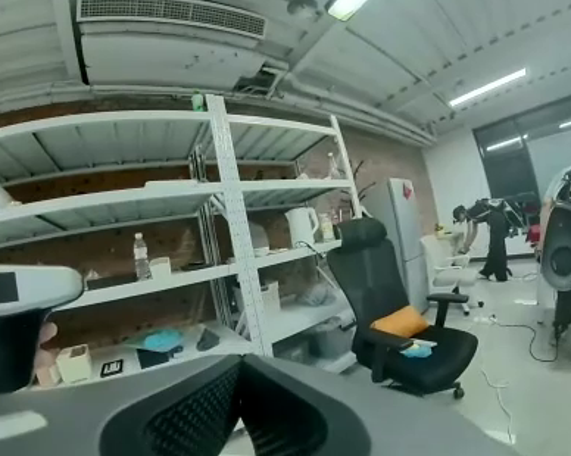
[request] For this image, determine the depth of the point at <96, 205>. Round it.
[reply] Its depth is about 2 feet.
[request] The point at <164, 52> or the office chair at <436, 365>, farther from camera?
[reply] It would be the point at <164, 52>.
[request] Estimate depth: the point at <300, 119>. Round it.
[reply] About 8 feet.
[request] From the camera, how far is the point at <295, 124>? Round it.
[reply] 5 feet or so.
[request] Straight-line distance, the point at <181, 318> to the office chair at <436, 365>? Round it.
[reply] Around 5 feet, point to point.
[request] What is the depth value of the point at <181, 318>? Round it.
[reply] It's roughly 5 feet from the lens.
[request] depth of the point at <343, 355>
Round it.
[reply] Depth: 5 feet.
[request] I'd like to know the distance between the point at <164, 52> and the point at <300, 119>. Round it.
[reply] Straight line: 5 feet.
